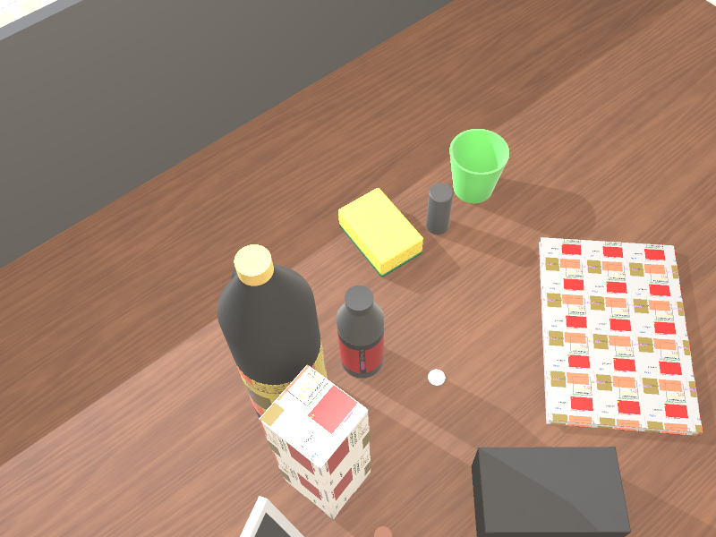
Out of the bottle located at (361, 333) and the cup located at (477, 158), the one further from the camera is the cup.
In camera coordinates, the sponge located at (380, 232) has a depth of 930 millimetres.
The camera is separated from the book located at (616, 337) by 871 millimetres.
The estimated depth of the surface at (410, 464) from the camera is 811 millimetres.
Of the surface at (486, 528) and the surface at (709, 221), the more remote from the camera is the surface at (709, 221).
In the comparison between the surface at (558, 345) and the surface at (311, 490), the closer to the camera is the surface at (311, 490).
